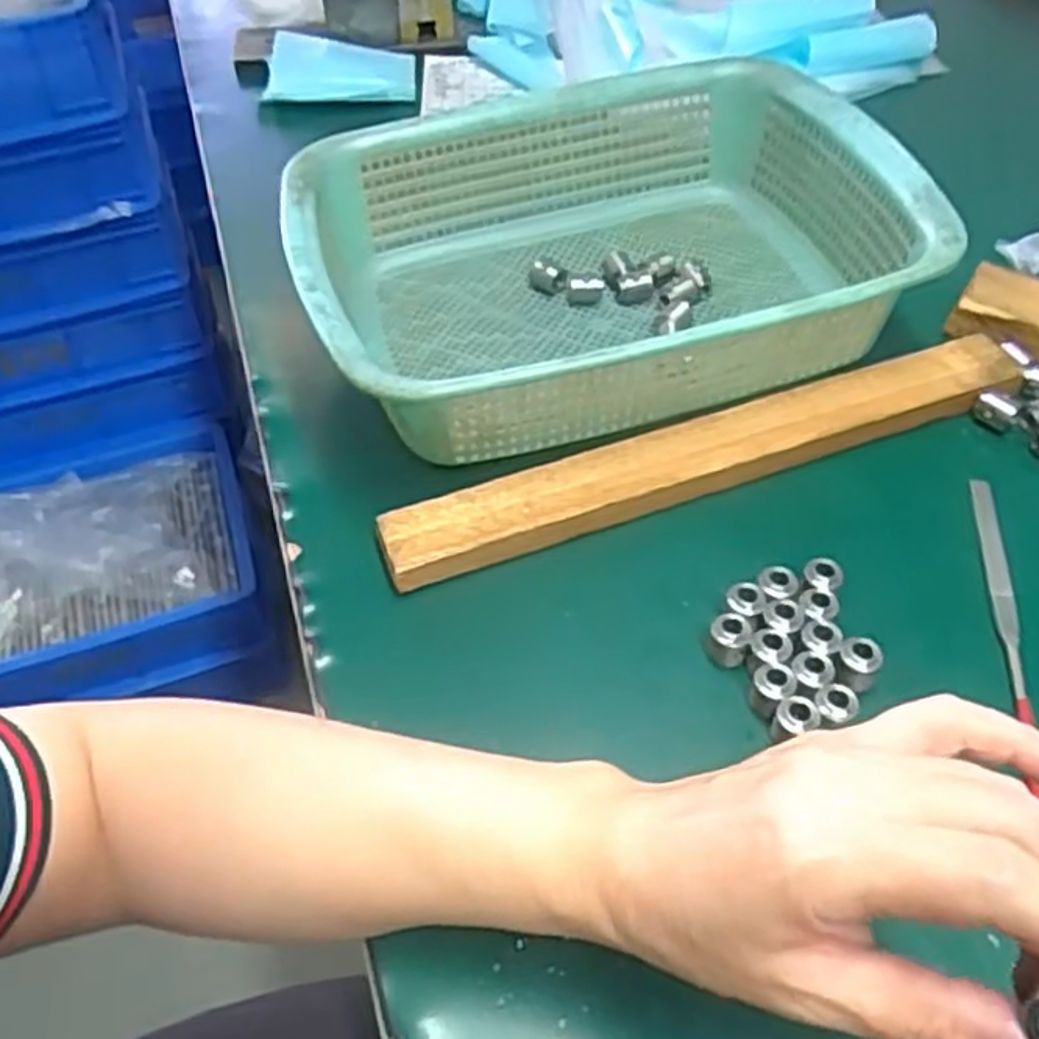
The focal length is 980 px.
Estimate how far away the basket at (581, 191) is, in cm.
49.5
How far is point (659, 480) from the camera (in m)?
0.431
